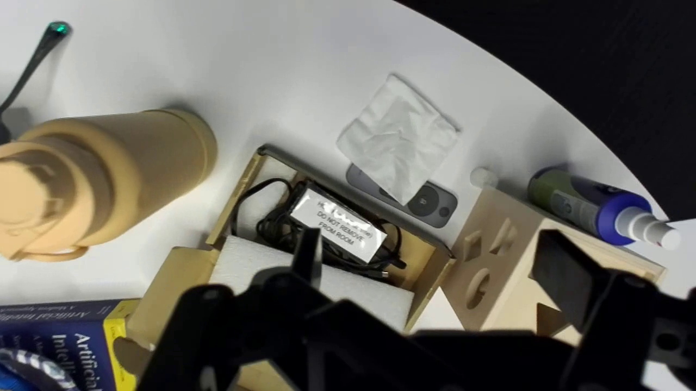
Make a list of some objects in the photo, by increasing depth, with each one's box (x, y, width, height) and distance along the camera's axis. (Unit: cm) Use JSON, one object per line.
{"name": "beige water bottle", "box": [0, 110, 217, 151], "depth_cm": 22.7}
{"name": "wooden shape sorter box", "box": [442, 188, 224, 157], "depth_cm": 39.3}
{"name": "white foam block", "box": [209, 236, 204, 96], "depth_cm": 44.0}
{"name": "black power adapter", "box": [229, 178, 178, 102], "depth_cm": 44.5}
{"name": "white tissue", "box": [337, 74, 121, 131], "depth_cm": 45.8}
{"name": "blue book", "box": [0, 300, 139, 91], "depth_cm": 46.3}
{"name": "white foam block", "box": [237, 156, 59, 84], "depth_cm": 46.4}
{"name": "gray remote control", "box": [346, 164, 111, 64], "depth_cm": 48.7}
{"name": "open cardboard box", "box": [116, 146, 339, 245], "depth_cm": 50.6}

